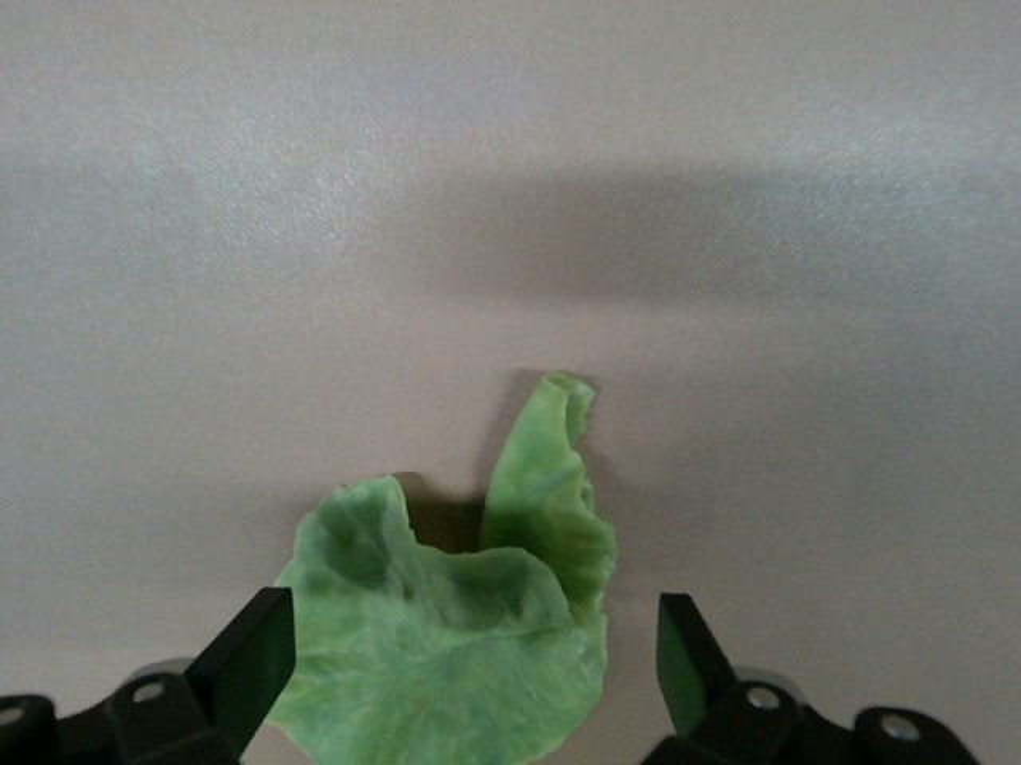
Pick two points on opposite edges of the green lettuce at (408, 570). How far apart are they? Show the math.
Actual size ~ 9.7 cm
Edge pixels: (284, 570), (610, 570)
Apparent size = 610 - 284 = 326 px
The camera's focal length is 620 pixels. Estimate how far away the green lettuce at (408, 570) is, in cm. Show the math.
Depth = focal length * actual size / apparent size = 620 * 9.7 / 326 = 18.4 cm
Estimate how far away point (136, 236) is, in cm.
15.9
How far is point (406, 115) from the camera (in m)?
0.151
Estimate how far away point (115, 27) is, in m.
0.145
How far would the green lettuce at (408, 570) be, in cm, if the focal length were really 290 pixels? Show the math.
Depth = focal length * actual size / apparent size = 290 * 9.7 / 326 = 8.6 cm
